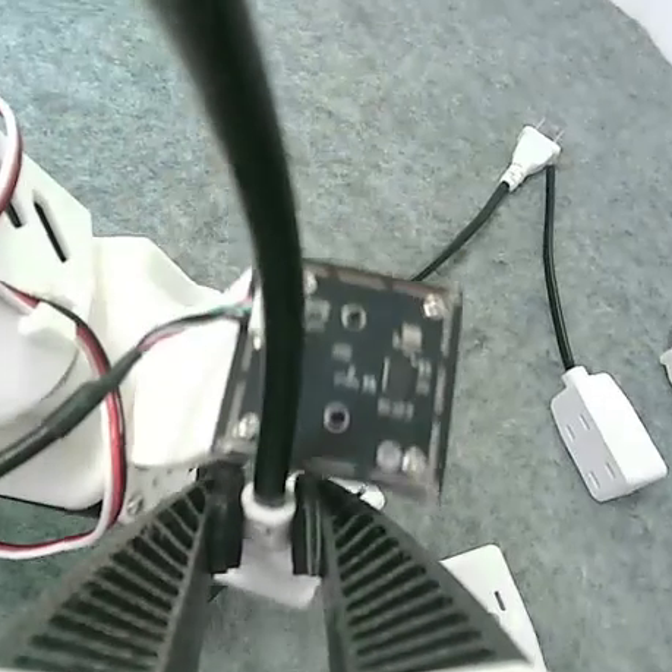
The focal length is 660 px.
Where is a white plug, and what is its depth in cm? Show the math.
Position in the image: (606, 438)
Endpoints: (570, 369), (634, 491)
Apparent size = sqrt((634 - 570)^2 + (491 - 369)^2) = 138 px
Physical size: about 5.6 cm
Depth = focal length * physical size / apparent size = 660 * 5.6 / 138 = 26.8 cm
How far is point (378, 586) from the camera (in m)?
0.093
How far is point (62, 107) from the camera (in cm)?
31.2
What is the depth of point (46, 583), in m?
0.234
